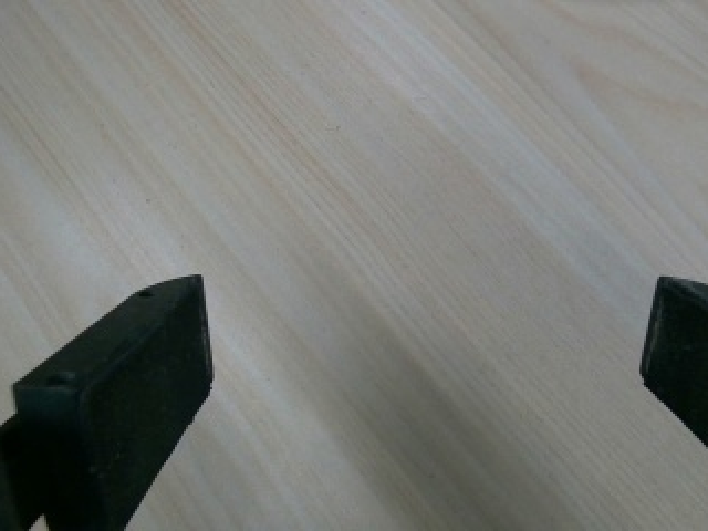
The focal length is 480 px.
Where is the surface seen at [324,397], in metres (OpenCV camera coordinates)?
(-0.009, 0.041, 0.149)

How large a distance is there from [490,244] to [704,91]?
0.094 metres

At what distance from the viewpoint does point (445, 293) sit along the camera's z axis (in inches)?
5.98

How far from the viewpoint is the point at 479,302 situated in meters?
0.150

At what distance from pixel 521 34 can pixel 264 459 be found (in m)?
0.168

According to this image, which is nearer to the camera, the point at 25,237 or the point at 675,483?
the point at 675,483

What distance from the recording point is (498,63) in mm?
167

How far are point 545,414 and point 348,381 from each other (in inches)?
2.38

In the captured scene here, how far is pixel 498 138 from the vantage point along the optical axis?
161 millimetres

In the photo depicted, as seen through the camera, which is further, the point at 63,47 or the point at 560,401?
the point at 63,47

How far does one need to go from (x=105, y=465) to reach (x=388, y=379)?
94 mm

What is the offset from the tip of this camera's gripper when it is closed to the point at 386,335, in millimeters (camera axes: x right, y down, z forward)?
(-6, 15, 39)

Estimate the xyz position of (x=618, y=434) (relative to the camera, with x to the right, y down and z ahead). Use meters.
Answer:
(0.079, 0.050, 0.138)

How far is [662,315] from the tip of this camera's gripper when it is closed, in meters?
0.049

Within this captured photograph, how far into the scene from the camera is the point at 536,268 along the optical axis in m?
0.150

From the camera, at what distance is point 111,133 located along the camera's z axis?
176 millimetres

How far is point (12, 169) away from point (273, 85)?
0.317 feet

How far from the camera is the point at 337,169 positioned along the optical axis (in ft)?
0.539

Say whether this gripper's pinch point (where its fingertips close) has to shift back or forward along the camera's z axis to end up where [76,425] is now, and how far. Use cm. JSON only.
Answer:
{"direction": "back", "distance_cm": 5.1}

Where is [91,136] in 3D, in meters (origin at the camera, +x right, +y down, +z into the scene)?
(-0.093, -0.046, 0.176)

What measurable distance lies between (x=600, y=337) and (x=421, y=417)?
0.061 m

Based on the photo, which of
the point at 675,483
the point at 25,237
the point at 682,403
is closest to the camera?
the point at 682,403

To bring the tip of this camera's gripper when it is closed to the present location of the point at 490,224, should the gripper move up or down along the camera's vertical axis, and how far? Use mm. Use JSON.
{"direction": "up", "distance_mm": 20}

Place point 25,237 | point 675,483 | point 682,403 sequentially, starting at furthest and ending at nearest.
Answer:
point 25,237
point 675,483
point 682,403

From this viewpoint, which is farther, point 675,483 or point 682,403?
point 675,483

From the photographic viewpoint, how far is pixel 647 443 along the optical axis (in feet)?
0.448

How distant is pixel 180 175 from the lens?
0.170m
